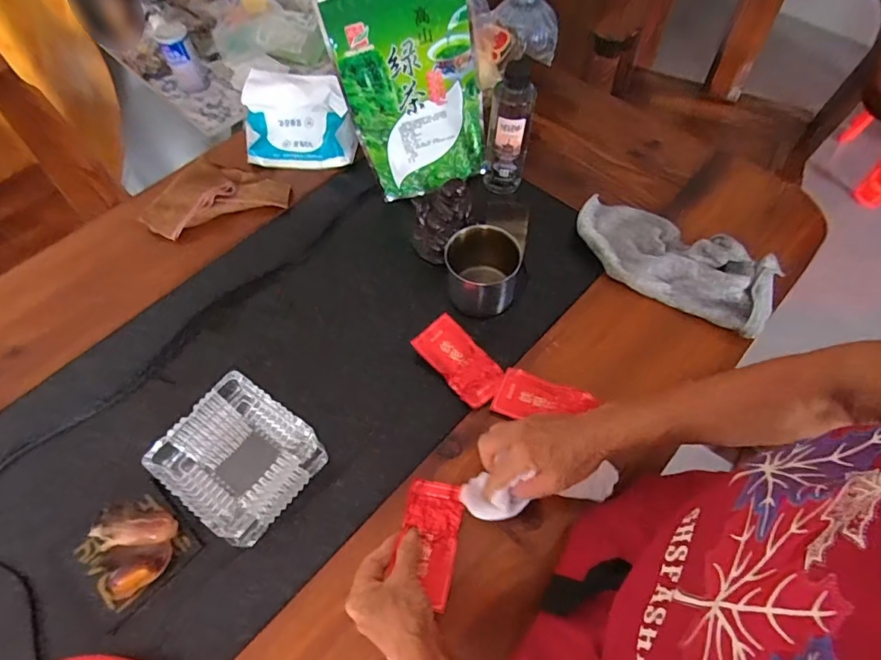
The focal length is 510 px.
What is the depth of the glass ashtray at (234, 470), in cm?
51.2
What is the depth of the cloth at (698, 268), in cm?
63.1
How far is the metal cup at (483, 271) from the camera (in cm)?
60.7
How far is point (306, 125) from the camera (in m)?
0.692
